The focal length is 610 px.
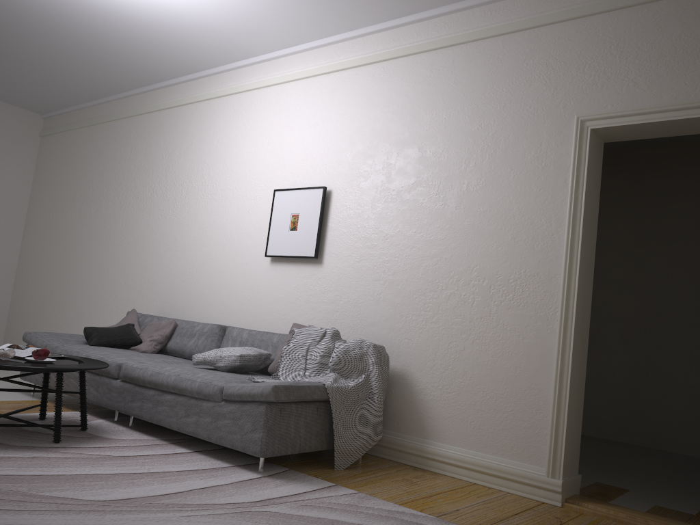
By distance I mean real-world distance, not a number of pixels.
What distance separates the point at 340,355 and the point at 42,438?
178 cm

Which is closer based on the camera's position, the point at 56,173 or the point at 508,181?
the point at 508,181

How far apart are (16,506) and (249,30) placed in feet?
13.1

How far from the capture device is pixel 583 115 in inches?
142

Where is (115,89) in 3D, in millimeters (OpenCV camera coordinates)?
(-2929, -1972, 6864)

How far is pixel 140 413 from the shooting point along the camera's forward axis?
3.91 m

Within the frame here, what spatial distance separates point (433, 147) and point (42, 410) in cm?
316

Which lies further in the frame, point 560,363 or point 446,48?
point 446,48

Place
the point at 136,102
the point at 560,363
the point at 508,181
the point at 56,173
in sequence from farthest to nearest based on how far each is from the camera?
1. the point at 56,173
2. the point at 136,102
3. the point at 508,181
4. the point at 560,363

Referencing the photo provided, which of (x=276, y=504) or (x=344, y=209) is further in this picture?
(x=344, y=209)

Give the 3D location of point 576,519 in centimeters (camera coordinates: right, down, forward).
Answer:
(105, 133, 313)

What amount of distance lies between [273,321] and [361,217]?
3.84 ft

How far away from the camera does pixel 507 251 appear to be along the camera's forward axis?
3803 mm

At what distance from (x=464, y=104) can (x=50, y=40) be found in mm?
4147

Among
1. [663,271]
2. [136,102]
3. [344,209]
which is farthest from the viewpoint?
[136,102]

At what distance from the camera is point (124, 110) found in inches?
274

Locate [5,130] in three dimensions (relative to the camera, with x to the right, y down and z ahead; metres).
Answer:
(-4.79, -1.73, 7.86)

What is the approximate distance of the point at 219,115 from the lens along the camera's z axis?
585cm

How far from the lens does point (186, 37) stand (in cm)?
533

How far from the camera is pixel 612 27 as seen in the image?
3622 mm

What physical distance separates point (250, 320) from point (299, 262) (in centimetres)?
71

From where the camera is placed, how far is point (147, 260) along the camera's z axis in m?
6.19

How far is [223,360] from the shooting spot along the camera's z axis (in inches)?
159
